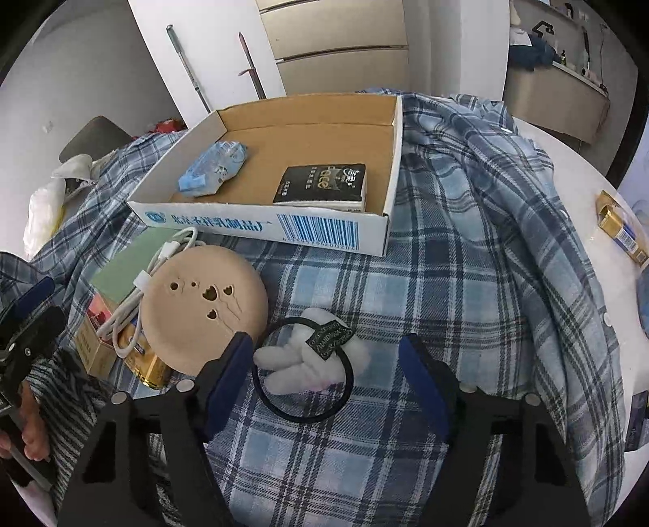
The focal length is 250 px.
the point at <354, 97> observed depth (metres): 0.222
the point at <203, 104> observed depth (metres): 1.278
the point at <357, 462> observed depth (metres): 0.098
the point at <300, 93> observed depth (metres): 0.850
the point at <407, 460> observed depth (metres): 0.094
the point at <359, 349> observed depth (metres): 0.114
